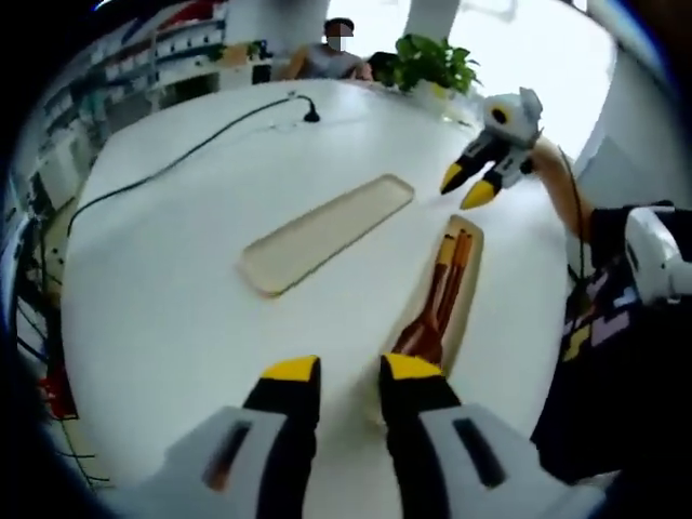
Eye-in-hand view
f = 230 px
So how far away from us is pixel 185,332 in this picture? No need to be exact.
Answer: 13cm
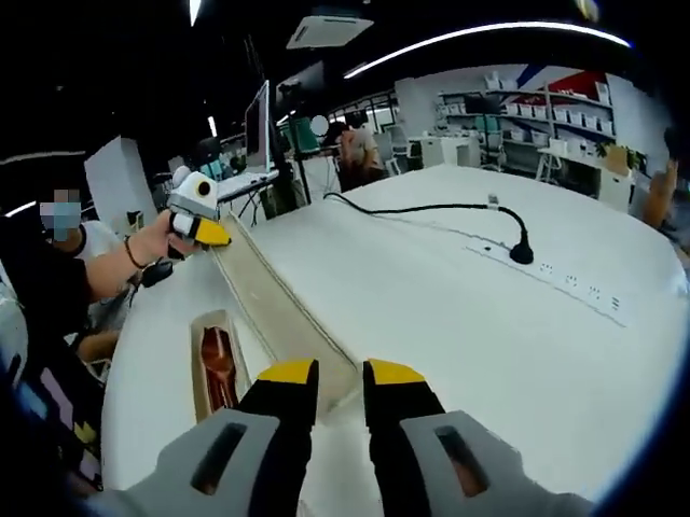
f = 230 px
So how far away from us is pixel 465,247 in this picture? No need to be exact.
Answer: 30cm
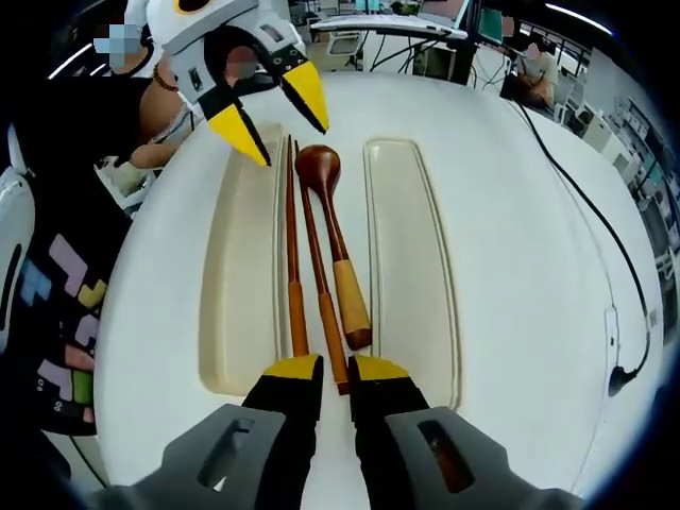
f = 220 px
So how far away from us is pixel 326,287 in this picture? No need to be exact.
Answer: 14cm
